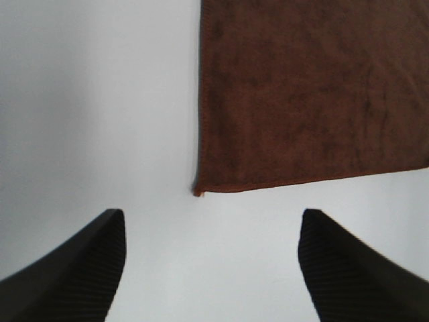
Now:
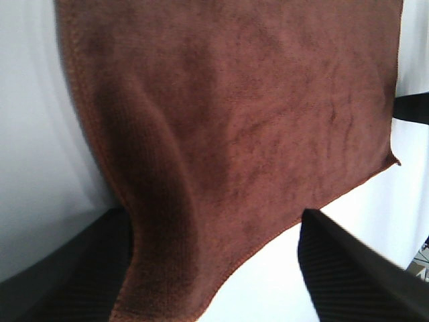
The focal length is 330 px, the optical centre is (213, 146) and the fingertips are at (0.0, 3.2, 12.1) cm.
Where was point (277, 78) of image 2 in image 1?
[320, 67]
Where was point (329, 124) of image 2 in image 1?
[365, 111]
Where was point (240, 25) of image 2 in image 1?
[293, 30]
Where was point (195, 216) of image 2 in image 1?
[260, 140]
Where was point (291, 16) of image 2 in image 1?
[331, 29]
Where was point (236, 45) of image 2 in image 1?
[291, 42]
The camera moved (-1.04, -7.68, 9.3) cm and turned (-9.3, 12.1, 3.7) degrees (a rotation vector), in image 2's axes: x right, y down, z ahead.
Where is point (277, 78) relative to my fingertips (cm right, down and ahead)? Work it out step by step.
In image 1: (320, 67)
Lens distortion: small
Corrected for the turn = (320, 67) rotated by (9.3, -12.1, -3.7) degrees = (243, 8)
Disparity in y = 8 - 78 = -70 px
Pixels from centre = 8 - 146 = -138 px
Depth = (focal length × move down - pixels from centre × move ahead) / disparity = (330 × (-7.68) - (-138) × 9.3) / (-70) = (-2534.4 - (-1283.4)) / (-70) = -1251 / (-70) = 17.9 cm
Right of the camera = (x - centre x) × depth / focal length = (277 - 213) × 17.9 / 330 = 3.5 cm
Down from the camera = (y - centre y) × depth / focal length = (78 - 146) × 17.9 / 330 = -3.7 cm
Offset = (right, down, depth) - fingertips = (3.5, -3.7, 17.9) - (0.0, 3.2, 12.1) = (3.5, -6.9, 5.8) cm
Between the fingers? no
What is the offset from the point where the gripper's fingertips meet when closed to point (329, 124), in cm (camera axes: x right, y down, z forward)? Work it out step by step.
In image 1: (365, 111)
Lens distortion: small
Corrected for the turn = (365, 111) rotated by (9.3, -12.1, -3.7) degrees = (286, 52)
Disparity in y = 52 - 124 = -72 px
Pixels from centre = 52 - 146 = -94 px
Depth = (focal length × move down - pixels from centre × move ahead) / disparity = (330 × (-7.68) - (-94) × 9.3) / (-72) = (-2534.4 - (-874.2)) / (-72) = -1660.2 / (-72) = 23.1 cm
Right of the camera = (x - centre x) × depth / focal length = (329 - 213) × 23.1 / 330 = 8.1 cm
Down from the camera = (y - centre y) × depth / focal length = (124 - 146) × 23.1 / 330 = -1.5 cm
Offset = (right, down, depth) - fingertips = (8.1, -1.5, 23.1) - (0.0, 3.2, 12.1) = (8.1, -4.7, 11.0) cm
Between the fingers? no
